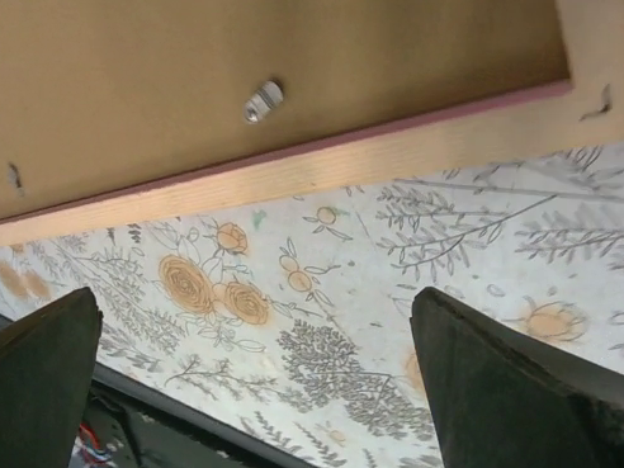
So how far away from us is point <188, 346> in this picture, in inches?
13.1 inches
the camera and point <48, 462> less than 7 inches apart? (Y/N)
Y
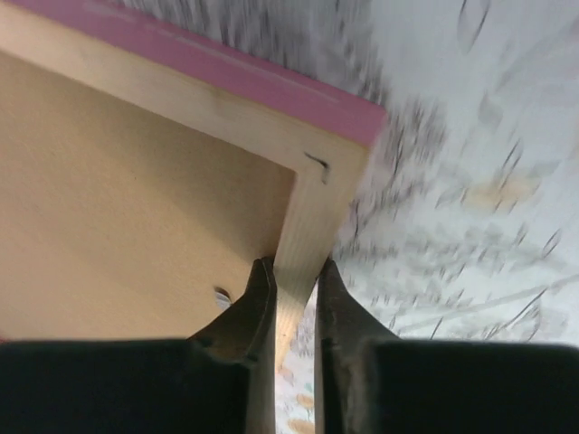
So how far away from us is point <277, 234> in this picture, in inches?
5.4 inches
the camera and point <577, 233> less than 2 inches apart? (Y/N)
N
